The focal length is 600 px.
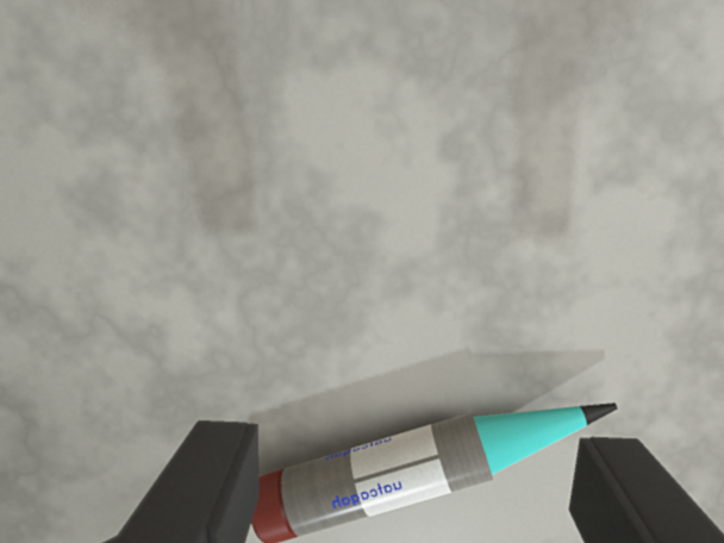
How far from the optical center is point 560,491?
14.7 cm

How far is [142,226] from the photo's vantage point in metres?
0.13

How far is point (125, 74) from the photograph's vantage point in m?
0.12

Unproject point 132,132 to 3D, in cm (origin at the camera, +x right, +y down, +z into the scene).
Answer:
(-4.7, -2.9, 12.5)

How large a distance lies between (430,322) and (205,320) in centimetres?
5.1

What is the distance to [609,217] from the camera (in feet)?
0.42

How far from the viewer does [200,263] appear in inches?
5.20

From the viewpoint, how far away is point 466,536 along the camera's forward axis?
15.1cm

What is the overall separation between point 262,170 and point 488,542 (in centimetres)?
10.7

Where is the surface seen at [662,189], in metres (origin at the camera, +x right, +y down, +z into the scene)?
(0.065, -0.018, 0.127)

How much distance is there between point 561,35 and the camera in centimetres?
11.9

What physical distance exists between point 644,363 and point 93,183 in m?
0.13

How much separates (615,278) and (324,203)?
2.63 inches

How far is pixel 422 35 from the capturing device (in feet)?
0.39

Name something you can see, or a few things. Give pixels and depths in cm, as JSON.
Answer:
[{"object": "marker", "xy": [406, 468], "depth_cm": 12.9}]
